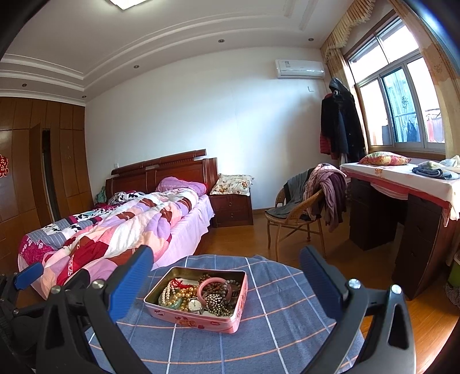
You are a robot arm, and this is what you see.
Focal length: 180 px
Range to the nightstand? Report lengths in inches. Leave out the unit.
91.3
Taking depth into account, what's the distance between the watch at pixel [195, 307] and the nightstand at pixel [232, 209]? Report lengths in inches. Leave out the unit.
78.9
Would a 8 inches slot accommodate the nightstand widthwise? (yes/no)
No.
